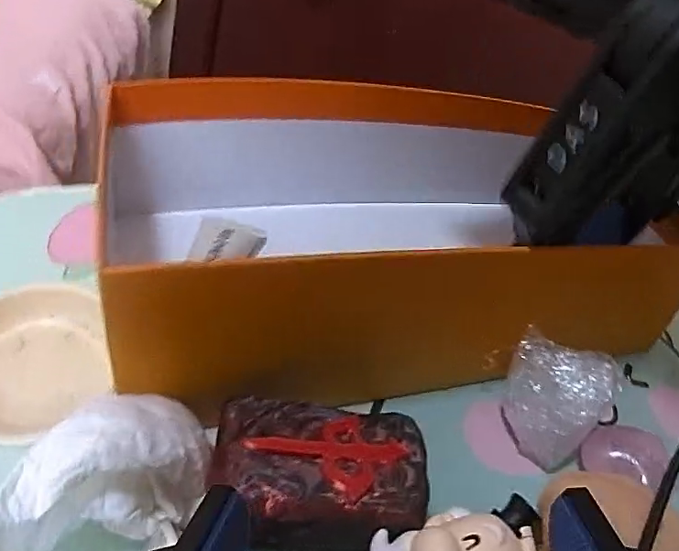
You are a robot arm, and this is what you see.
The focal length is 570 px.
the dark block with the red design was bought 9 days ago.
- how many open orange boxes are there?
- just one
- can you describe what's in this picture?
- an open orange box with a white inside sits behind a dark block with a red design, some crumpled white material, a clear plastic-wrapped item and a small figurine, with a black device reaching in from the upper right.
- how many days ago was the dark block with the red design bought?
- it was bought 9 days ago.
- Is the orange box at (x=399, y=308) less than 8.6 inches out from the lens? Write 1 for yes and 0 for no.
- 1
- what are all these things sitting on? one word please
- table
